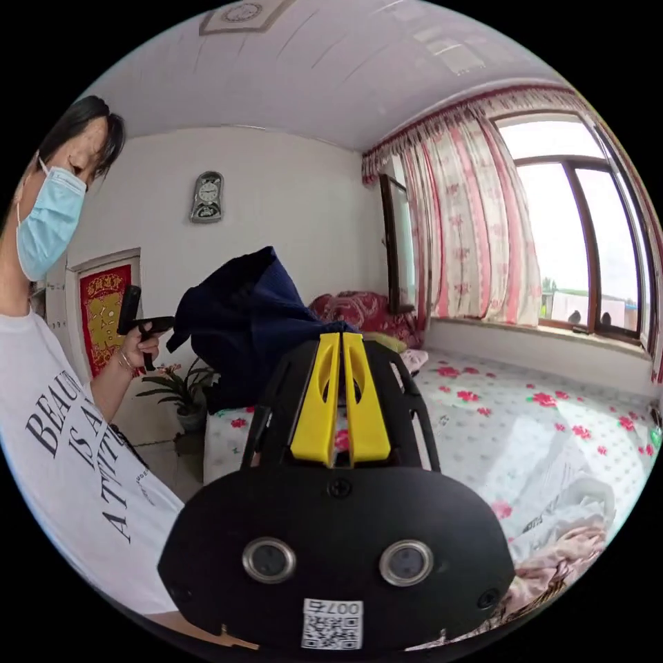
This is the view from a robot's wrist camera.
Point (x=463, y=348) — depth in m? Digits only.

1.71

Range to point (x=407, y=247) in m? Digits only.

1.92

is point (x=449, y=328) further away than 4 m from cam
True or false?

false

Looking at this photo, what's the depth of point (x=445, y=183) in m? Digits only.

1.39

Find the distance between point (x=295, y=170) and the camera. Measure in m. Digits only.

1.64

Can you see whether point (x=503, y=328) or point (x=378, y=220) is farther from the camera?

point (x=378, y=220)

